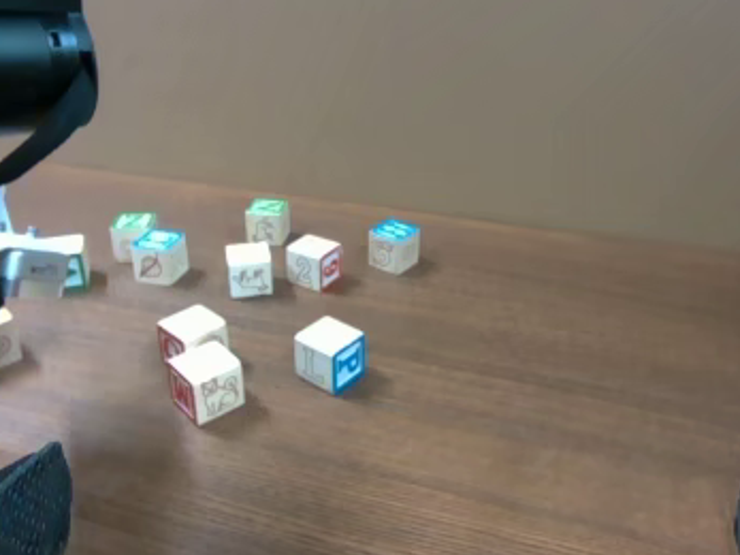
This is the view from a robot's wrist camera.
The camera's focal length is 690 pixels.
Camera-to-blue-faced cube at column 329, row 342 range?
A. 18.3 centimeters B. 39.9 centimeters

B.

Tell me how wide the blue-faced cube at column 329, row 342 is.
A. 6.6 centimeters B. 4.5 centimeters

B.

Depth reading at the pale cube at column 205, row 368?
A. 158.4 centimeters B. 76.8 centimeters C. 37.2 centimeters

C.

